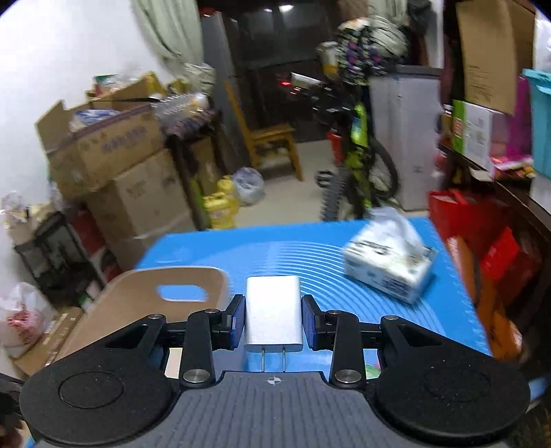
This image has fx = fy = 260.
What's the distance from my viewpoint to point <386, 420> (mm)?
42
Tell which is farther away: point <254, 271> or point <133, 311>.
point <254, 271>
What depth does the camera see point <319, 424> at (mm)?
42
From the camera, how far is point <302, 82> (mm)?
1110
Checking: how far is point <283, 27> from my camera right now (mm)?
2161
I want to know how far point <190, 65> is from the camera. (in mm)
1442
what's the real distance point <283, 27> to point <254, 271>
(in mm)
2993
